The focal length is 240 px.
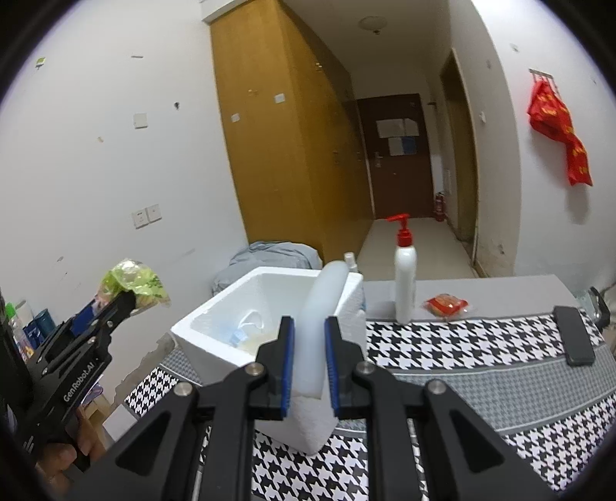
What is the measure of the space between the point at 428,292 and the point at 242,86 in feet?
5.46

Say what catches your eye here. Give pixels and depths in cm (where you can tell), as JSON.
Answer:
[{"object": "foam box", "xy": [216, 343], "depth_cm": 20.5}, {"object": "plastic bag", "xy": [133, 279], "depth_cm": 15.0}, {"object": "black phone", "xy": [574, 339]}, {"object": "white foam roll", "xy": [322, 324]}, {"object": "houndstooth cloth", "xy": [481, 389], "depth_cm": 22.9}, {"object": "red packet", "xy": [447, 305], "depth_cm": 39.2}]

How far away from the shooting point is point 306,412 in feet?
0.57

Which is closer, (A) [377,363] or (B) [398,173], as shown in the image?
(A) [377,363]

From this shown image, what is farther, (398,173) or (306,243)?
(398,173)

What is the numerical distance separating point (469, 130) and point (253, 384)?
2.65 m

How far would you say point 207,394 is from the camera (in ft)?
0.22

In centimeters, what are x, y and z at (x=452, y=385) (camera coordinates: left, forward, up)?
(-20.6, 25.8, -17.7)

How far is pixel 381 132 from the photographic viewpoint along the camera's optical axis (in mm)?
3220

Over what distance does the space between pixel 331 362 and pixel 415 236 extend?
3.14 metres

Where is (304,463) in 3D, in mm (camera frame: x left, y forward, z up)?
(5, 207, -241)

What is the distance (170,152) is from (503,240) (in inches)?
84.66

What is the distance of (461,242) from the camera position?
242.4 cm

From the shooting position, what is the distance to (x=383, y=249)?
2.67 m

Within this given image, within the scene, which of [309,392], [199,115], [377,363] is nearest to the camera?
[309,392]

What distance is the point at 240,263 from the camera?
155.3 cm

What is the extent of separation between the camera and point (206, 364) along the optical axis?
0.694 feet

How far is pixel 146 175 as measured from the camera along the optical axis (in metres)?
0.96
